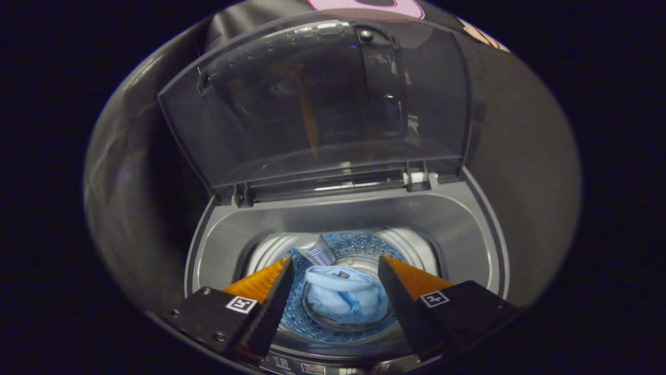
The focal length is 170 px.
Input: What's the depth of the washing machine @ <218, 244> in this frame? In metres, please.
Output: 0.197 metres
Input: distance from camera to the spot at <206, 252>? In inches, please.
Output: 7.1 inches
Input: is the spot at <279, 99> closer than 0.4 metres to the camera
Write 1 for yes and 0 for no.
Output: 1
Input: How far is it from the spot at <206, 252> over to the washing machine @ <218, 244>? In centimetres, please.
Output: 2.7 centimetres
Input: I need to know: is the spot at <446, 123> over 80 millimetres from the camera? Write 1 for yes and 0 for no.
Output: 1
